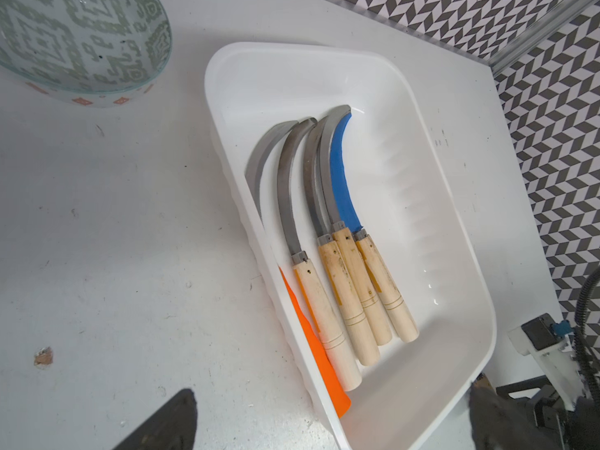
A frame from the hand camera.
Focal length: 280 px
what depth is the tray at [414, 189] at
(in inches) 14.6 inches
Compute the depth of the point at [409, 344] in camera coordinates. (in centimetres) 33.2 centimetres
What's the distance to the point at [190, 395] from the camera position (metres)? 0.088 metres
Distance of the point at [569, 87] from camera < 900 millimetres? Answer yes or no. Yes
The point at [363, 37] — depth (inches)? 17.7 inches
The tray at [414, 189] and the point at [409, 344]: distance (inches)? 7.5 inches
